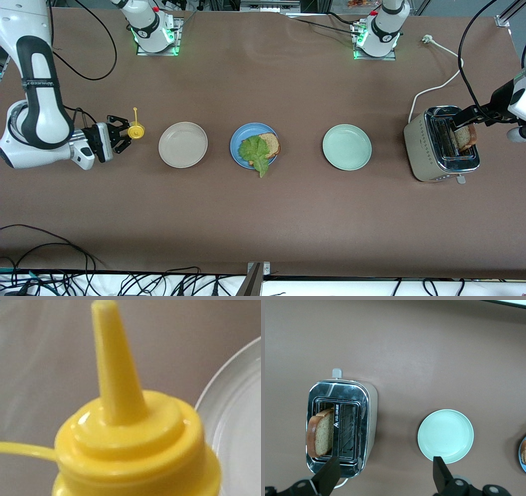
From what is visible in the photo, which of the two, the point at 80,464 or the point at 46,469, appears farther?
the point at 46,469

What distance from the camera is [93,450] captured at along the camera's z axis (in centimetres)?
8.0

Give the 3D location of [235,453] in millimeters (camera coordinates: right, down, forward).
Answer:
(92, 49, 329)

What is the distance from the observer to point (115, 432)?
0.08 m

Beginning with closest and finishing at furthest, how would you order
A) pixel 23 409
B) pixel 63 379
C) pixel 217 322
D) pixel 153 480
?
pixel 153 480
pixel 217 322
pixel 63 379
pixel 23 409

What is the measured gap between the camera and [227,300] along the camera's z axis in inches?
17.30

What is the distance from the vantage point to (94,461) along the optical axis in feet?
0.26

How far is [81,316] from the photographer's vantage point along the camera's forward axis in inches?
26.89

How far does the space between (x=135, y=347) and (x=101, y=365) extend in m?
0.45

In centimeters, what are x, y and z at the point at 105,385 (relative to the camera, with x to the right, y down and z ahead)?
(-0.5, -0.3, 8.3)

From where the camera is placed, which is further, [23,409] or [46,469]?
[23,409]

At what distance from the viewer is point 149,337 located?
515mm

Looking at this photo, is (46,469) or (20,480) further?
(20,480)

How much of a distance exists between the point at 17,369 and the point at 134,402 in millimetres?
730

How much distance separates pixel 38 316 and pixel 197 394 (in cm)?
50.8

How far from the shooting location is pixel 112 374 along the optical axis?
81 mm

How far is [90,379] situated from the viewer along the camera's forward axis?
57.5cm

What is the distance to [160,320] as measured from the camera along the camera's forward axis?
1.691ft

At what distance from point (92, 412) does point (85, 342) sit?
1.824ft

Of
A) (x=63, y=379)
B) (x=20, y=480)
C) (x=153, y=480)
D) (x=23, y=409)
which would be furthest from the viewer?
(x=23, y=409)

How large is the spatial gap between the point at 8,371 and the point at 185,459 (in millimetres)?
771

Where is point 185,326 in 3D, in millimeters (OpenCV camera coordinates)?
(67, -86, 472)
